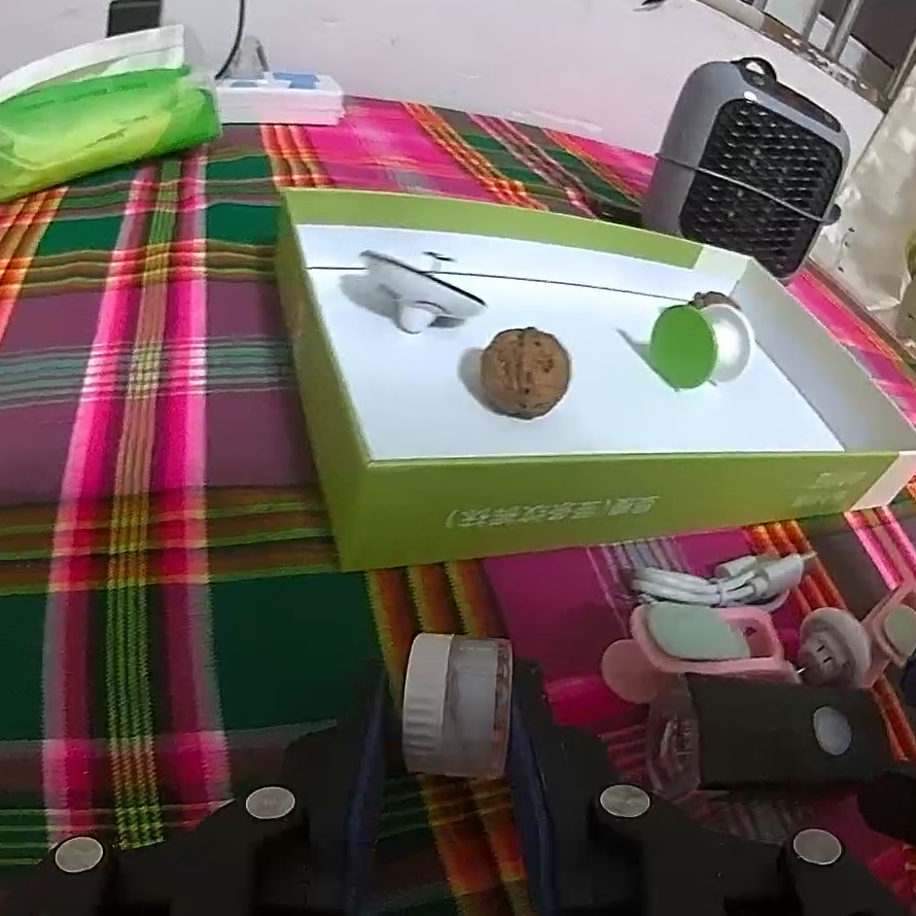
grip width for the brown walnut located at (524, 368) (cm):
2.9
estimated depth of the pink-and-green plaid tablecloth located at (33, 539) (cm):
13.0
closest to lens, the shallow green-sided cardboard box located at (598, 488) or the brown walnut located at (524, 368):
shallow green-sided cardboard box
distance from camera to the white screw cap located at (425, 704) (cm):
10.7
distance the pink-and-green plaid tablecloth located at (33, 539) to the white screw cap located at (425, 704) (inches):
4.0
